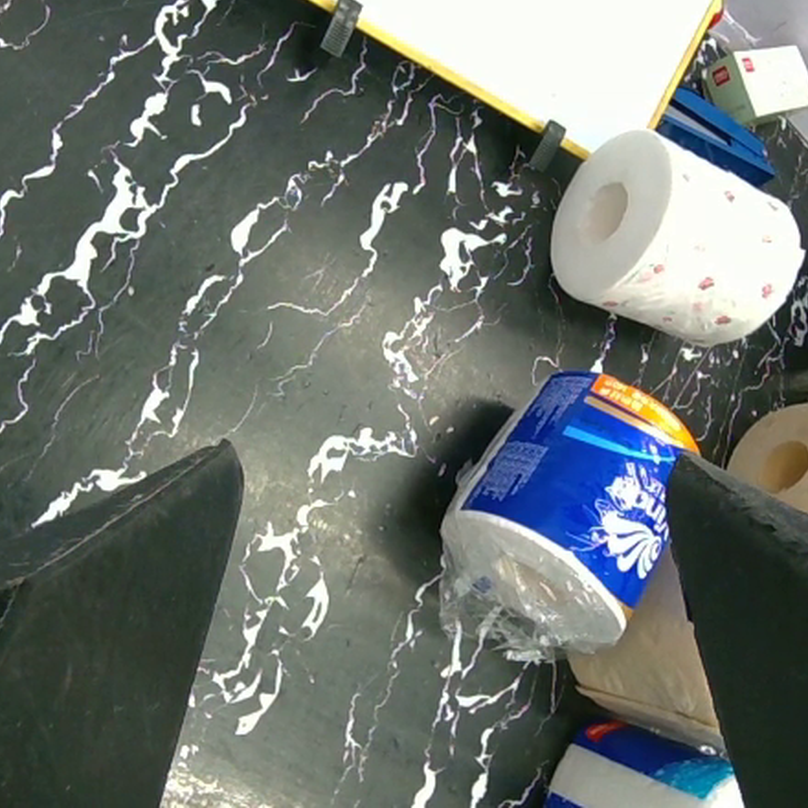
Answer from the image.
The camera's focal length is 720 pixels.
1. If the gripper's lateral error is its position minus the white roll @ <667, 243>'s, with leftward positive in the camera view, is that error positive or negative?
positive
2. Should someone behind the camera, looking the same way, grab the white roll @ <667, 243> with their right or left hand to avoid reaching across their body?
right
